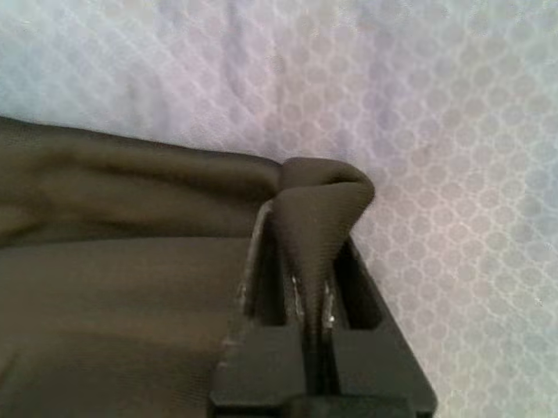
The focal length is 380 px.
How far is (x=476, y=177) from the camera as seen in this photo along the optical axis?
0.442ft

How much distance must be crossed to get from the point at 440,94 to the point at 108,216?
4.98 inches

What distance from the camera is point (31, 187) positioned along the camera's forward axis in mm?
135

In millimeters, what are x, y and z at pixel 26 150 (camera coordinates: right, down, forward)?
(-90, -21, 130)

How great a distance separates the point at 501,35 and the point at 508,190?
52mm

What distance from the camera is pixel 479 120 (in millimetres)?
131

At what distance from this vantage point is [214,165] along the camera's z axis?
0.128m

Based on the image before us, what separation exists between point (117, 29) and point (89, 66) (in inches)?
0.69

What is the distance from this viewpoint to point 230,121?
0.139 m

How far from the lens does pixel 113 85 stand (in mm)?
141

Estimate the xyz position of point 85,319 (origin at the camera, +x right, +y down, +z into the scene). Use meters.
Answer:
(-0.075, 0.043, 0.142)

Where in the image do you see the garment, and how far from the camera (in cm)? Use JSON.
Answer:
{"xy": [67, 262], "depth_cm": 13.9}

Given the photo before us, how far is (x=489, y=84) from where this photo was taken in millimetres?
128

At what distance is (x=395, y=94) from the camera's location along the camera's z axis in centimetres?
13.2

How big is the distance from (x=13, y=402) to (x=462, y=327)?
0.183 metres
